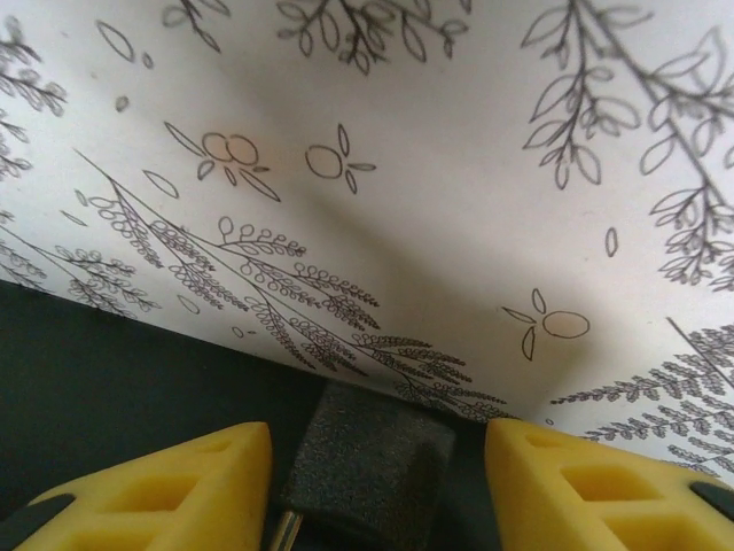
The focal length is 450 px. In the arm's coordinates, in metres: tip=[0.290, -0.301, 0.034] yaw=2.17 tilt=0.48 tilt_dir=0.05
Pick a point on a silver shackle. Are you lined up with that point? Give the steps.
Silver shackle: pixel (282, 534)
Where the gripper would land: (398, 364)
Offset right in the image ≈ -0.016 m
Offset up in the image ≈ -0.015 m
Image right, in the arm's axes = (cos(yaw), sin(yaw)) = (cos(2.17), sin(2.17)) = (-0.564, 0.826)
Image up, in the arm's axes = (-sin(yaw), cos(yaw)) = (-0.826, -0.564)
Move = offset right * image right + offset up * image up = -0.016 * (-0.564, 0.826) + (-0.015) * (-0.826, -0.564) = (0.021, -0.005) m
Target = tip + move = (0.290, -0.301) + (0.021, -0.005) = (0.311, -0.306) m
Length of the move = sqrt(0.021^2 + (-0.005)^2) = 0.022 m
Lined up (within 0.02 m)? 0.022 >= 0.02, so no
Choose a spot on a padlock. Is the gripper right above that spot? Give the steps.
Padlock: pixel (367, 465)
Where the gripper would land: (398, 364)
Offset right in the image ≈ -0.002 m
Offset up in the image ≈ -0.010 m
Image right, in the arm's axes = (cos(yaw), sin(yaw)) = (cos(2.17), sin(2.17)) = (-0.564, 0.826)
Image up, in the arm's axes = (-sin(yaw), cos(yaw)) = (-0.826, -0.564)
Move = offset right * image right + offset up * image up = -0.002 * (-0.564, 0.826) + (-0.010) * (-0.826, -0.564) = (0.009, 0.004) m
Target = tip + move = (0.290, -0.301) + (0.009, 0.004) = (0.299, -0.297) m
Length of the move = sqrt(0.009^2 + 0.004^2) = 0.010 m
Lined up (within 0.02 m)? 0.010 < 0.02, so yes
